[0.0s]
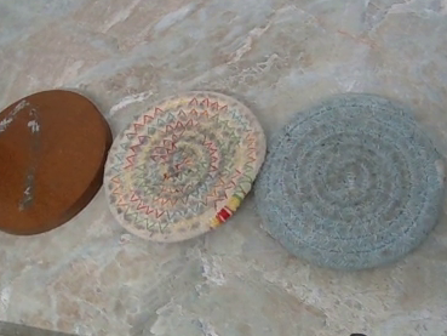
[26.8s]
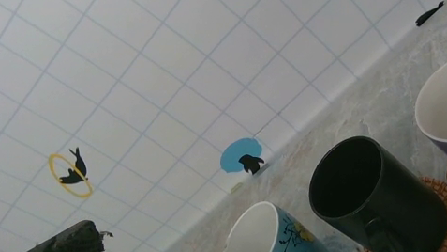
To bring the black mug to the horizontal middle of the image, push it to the left.
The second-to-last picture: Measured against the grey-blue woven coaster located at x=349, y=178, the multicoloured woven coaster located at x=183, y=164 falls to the left in the image.
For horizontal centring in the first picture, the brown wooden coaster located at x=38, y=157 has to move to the right.
